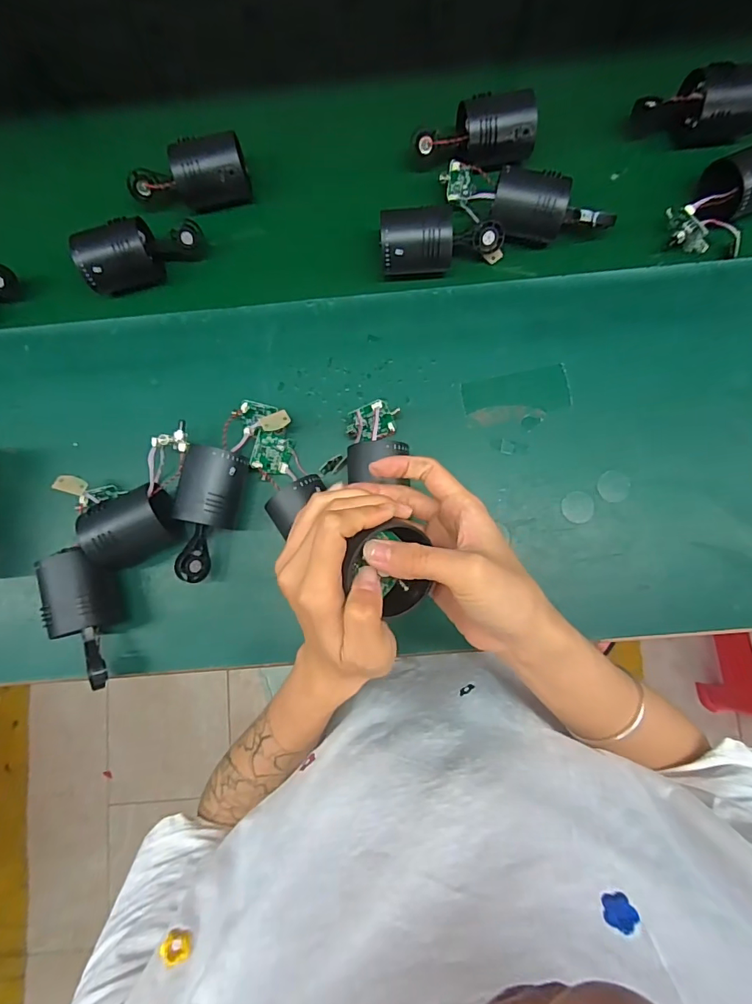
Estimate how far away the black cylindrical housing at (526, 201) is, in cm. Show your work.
Edge pixels: (494, 195), (567, 212)
Physical span ≈ 7.1 cm
Span in pixels = √((567 - 494)² + (212 - 195)²) = 75 px
Focal length ≈ 470 px
Depth = focal length × physical span / span in pixels = 470 × 7.1 / 75 = 44.5 cm
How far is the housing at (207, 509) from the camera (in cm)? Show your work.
Edge pixels: (218, 448), (189, 583)
Physical span ≈ 12.1 cm
Span in pixels = √((218 - 189)² + (583 - 448)²) = 138 px
Depth = focal length × physical span / span in pixels = 470 × 12.1 / 138 = 41.2 cm
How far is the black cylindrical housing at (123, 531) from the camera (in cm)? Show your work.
Edge pixels: (77, 542), (173, 504)
Physical span ≈ 9.0 cm
Span in pixels = √((173 - 77)² + (542 - 504)²) = 103 px
Depth = focal length × physical span / span in pixels = 470 × 9.0 / 103 = 41.1 cm
